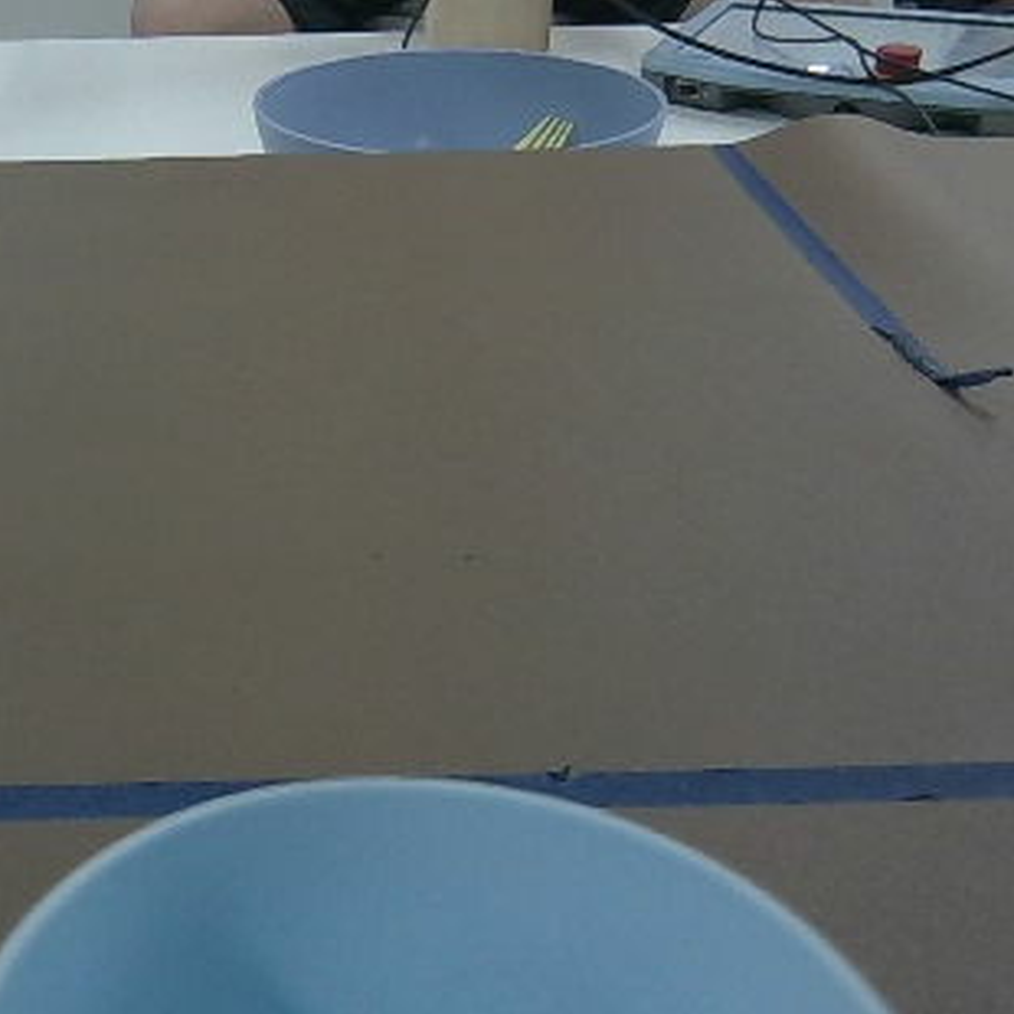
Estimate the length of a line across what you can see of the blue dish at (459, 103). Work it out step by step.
Actual span ≈ 19.9 cm
Opposite edges: (253, 101), (665, 101)
Span in pixels = 665 − 253 = 412 px
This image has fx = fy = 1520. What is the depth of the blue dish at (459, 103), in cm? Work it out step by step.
Depth = focal length × actual span / span in pixels = 1520 × 19.9 / 412 = 73.4 cm
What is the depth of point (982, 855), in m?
0.268
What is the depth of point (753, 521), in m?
0.370
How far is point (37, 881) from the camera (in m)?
0.268
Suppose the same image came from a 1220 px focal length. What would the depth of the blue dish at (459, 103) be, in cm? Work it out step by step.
Depth = focal length × actual span / span in pixels = 1220 × 19.9 / 412 = 58.9 cm
